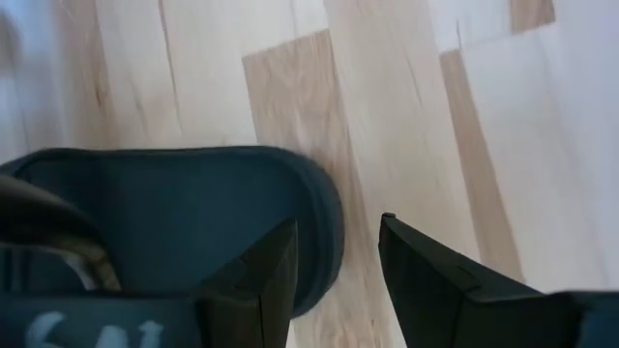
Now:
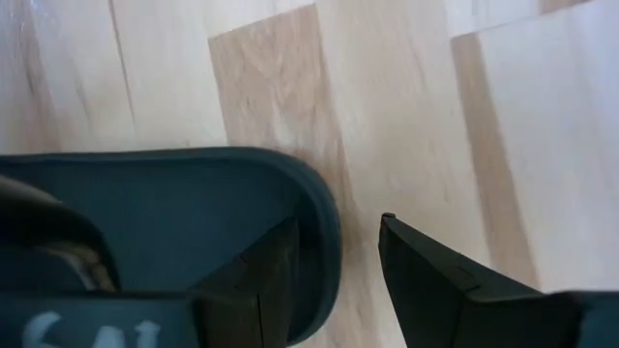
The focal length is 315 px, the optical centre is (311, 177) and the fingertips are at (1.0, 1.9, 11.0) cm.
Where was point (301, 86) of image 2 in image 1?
[317, 95]
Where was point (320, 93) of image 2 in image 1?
[333, 101]
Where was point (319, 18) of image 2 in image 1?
[332, 41]
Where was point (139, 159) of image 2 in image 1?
[185, 153]
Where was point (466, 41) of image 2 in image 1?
[452, 56]
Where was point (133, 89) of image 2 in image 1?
[181, 98]
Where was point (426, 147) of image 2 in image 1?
[421, 147]
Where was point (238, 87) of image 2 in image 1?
[266, 96]
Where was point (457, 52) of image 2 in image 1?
[445, 66]
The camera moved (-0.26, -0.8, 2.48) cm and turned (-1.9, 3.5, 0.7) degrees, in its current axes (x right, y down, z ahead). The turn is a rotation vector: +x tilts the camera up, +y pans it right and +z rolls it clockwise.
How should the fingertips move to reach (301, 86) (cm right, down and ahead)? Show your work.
Same point in image 1: (317, 95)
Lens distortion: small
Without the rotation = (317, 95) rotated by (1.9, -3.5, -0.7) degrees = (297, 84)
Parallax in x = 297 - 301 = -4 px, too small to triangulate
Depth ≈ 12.0 cm
Right of the camera = (x - centre x) * depth / focal length = (301 - 311) * 12.0 / 315 = -0.4 cm
Down from the camera = (y - centre y) * depth / focal length = (86 - 177) * 12.0 / 315 = -3.5 cm
Offset = (right, down, depth) - fingertips = (-0.4, -3.5, 12.0) - (1.0, 1.9, 11.0) = (-1.4, -5.4, 1.0) cm
Between the fingers? no
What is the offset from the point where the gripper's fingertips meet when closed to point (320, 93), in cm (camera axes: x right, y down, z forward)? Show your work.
Same point in image 1: (333, 101)
Lens distortion: small
Without the rotation = (333, 101) rotated by (1.9, -3.5, -0.7) degrees = (313, 90)
Parallax in x = 313 - 320 = -7 px, too small to triangulate
Depth ≈ 11.8 cm
Right of the camera = (x - centre x) * depth / focal length = (320 - 311) * 11.8 / 315 = 0.3 cm
Down from the camera = (y - centre y) * depth / focal length = (93 - 177) * 11.8 / 315 = -3.1 cm
Offset = (right, down, depth) - fingertips = (0.3, -3.1, 11.8) - (1.0, 1.9, 11.0) = (-0.7, -5.0, 0.8) cm
Between the fingers? no
